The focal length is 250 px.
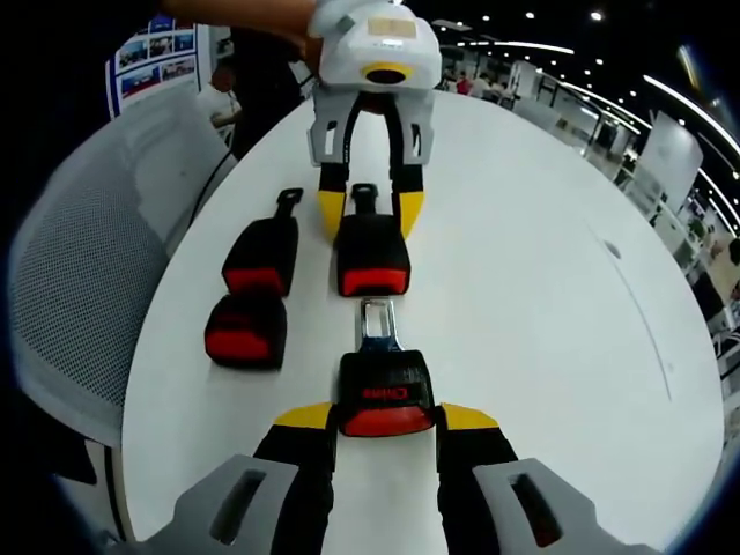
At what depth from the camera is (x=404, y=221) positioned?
0.20m

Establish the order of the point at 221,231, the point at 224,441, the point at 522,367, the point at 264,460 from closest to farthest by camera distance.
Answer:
1. the point at 264,460
2. the point at 224,441
3. the point at 522,367
4. the point at 221,231

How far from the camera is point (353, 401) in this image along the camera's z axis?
0.358 ft

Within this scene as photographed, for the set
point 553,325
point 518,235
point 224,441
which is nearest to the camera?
point 224,441

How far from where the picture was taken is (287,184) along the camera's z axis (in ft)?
0.93

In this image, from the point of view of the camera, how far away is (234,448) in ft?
0.35

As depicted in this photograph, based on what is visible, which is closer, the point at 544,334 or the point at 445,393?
the point at 445,393

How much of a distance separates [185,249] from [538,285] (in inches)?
14.54

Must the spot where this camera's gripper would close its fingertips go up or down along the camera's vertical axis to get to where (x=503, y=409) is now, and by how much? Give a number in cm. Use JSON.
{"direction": "down", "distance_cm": 2.1}

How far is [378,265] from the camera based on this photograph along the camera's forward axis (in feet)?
0.54

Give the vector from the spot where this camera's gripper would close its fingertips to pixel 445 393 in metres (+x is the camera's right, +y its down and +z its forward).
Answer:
(0.039, 0.007, 0.015)

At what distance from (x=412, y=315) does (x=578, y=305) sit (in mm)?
182

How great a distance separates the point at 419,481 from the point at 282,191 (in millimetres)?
305

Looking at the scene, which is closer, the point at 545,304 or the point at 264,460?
the point at 264,460

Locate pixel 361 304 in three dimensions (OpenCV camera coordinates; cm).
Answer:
(-1.1, 1.3, 17.4)

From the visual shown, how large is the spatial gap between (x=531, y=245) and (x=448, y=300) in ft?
0.47

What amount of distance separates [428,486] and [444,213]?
9.91 inches

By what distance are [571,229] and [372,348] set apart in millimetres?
341

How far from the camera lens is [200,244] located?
0.21m

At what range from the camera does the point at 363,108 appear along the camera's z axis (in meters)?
0.17

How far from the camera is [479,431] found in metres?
0.07

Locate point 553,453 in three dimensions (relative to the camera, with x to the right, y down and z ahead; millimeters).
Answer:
(125, 119, 108)

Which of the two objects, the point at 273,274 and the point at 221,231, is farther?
the point at 221,231

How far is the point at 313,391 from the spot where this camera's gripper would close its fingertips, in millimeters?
45

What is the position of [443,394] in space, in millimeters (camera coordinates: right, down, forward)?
(42, 69, 140)

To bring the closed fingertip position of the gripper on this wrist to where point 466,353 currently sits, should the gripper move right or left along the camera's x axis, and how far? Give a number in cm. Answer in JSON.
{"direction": "right", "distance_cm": 5.8}

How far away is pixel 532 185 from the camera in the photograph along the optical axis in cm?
34.3
